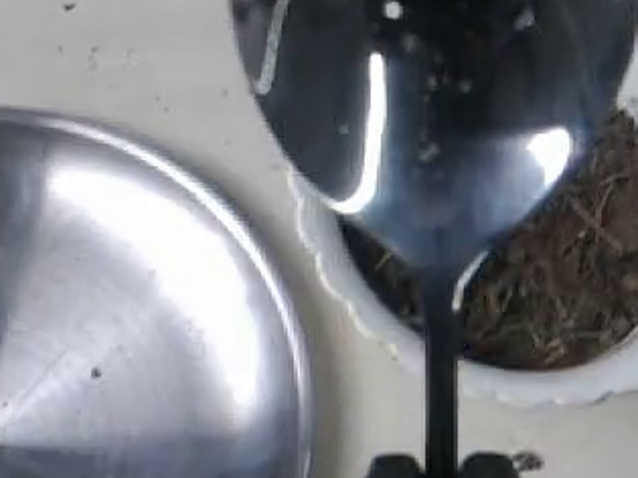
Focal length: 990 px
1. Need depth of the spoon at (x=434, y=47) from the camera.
10.1 cm
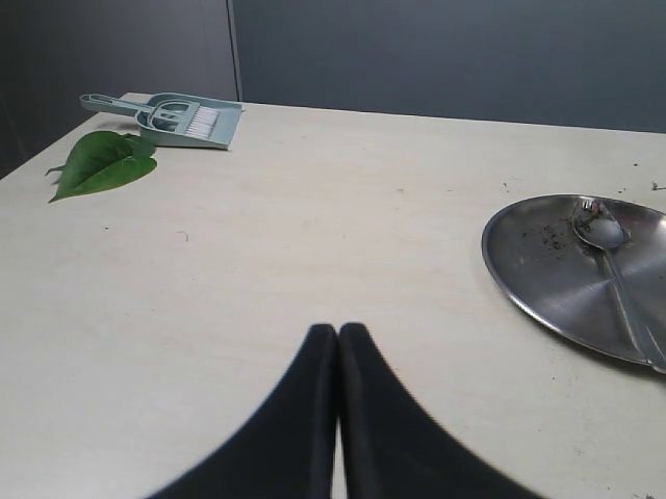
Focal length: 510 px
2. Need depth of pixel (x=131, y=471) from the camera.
27.4 cm
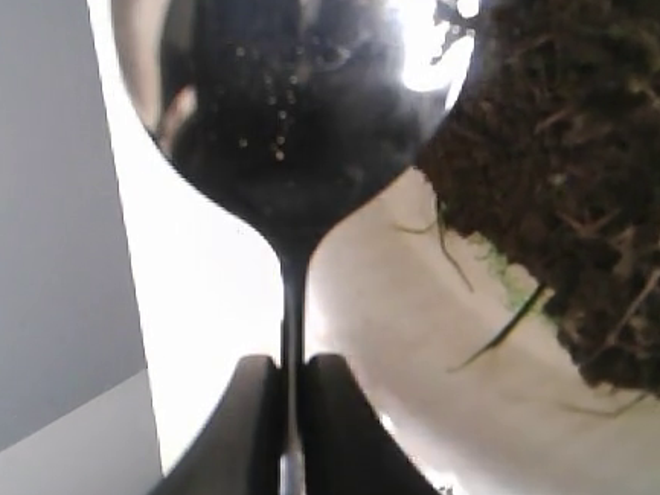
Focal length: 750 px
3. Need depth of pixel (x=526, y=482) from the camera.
23.9 cm
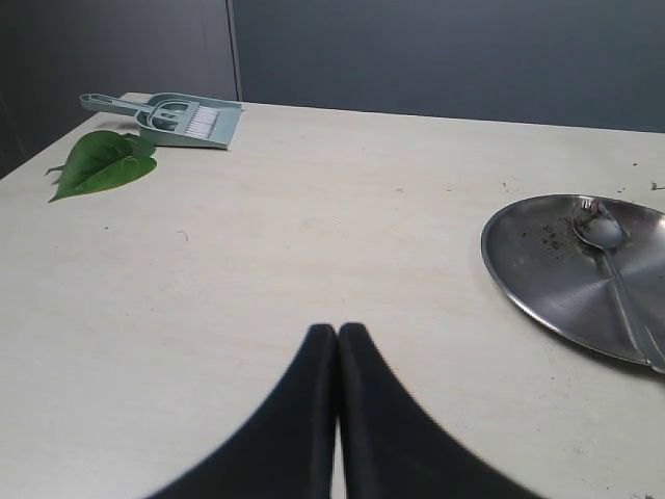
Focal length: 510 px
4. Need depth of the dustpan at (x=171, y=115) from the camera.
62.9 cm
